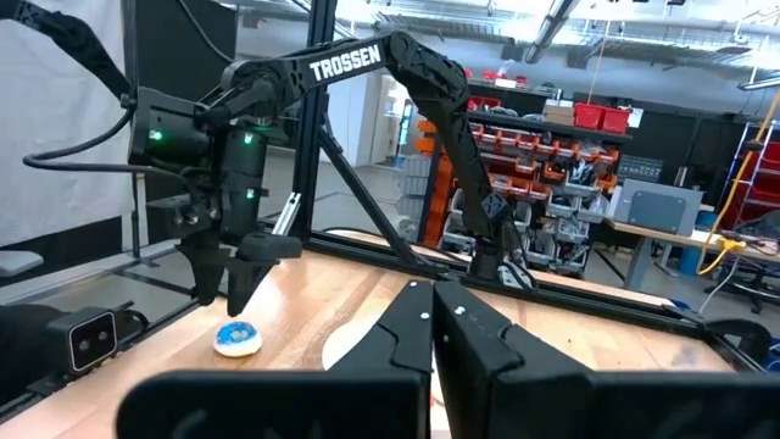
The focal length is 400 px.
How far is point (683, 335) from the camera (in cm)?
63.7
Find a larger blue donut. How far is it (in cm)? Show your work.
Position in the image: (237, 331)
Edge pixels: (217, 333), (256, 333)
Size in the image = 256 - 217 = 39 px
Actual size ≈ 4.1 cm
Depth = focal length × actual size / size in the image = 400 × 4.1 / 39 = 42.1 cm
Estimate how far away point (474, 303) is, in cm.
8.5
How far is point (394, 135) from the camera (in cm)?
499.0
